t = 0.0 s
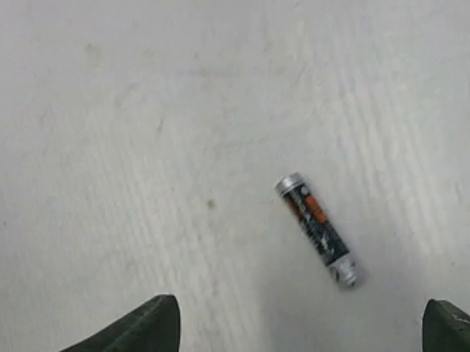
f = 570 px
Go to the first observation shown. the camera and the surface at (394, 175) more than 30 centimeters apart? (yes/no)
no
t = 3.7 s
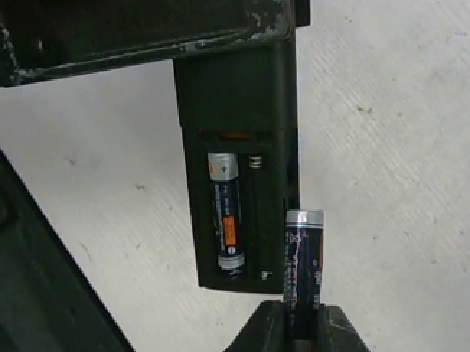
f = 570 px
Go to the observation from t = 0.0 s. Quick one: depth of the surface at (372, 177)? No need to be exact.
Close to 19 centimeters.
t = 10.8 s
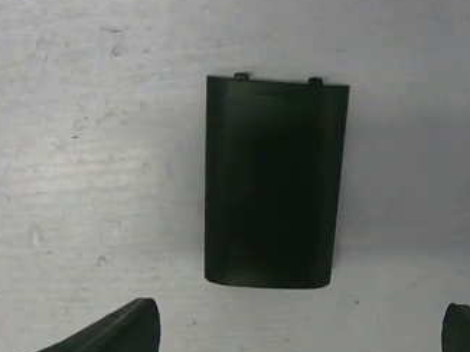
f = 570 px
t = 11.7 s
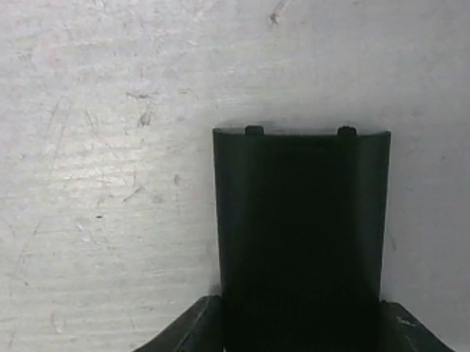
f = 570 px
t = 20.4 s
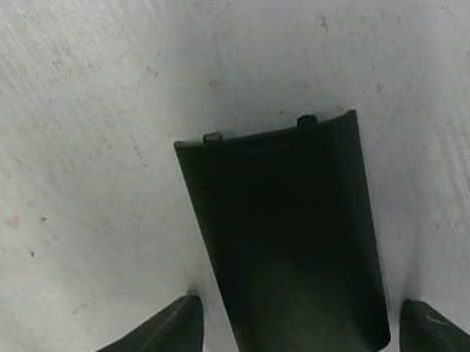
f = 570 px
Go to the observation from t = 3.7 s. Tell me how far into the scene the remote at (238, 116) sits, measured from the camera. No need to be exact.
I'd say 18 centimeters.
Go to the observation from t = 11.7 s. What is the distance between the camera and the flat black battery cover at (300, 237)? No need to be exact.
It's 13 centimeters away.
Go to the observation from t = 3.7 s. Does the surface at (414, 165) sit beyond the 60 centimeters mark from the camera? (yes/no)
no
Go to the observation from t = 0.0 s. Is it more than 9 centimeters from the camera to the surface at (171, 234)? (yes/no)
yes
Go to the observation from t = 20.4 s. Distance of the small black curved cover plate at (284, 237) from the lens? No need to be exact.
13 centimeters.
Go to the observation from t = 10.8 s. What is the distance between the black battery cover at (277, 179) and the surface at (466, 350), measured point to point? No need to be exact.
I'd say 7 centimeters.
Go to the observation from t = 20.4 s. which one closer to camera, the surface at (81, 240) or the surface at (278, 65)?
I'd say the surface at (278, 65).
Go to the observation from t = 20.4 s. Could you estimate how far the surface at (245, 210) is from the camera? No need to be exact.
That's 12 centimeters.
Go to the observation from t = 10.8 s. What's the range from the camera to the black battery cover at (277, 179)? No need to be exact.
The depth is 16 centimeters.
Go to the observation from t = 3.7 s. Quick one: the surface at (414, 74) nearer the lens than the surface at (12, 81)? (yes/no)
no
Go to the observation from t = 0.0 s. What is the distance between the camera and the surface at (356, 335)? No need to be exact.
Somewhere near 19 centimeters.
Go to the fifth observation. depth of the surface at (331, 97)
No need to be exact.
Looks like 12 centimeters.
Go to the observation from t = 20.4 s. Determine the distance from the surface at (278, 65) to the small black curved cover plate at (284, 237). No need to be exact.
About 4 centimeters, straight-line.
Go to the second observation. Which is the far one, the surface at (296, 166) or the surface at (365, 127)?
It would be the surface at (365, 127).
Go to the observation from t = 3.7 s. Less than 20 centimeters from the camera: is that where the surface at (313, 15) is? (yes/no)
no
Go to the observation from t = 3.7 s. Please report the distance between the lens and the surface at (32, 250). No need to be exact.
The camera is 40 centimeters from the surface at (32, 250).
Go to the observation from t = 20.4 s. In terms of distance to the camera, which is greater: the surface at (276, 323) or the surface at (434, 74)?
The surface at (276, 323), it's more distant.
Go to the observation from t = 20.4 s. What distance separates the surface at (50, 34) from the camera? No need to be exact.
12 centimeters or so.
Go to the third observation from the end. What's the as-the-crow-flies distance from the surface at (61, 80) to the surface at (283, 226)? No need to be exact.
~7 centimeters
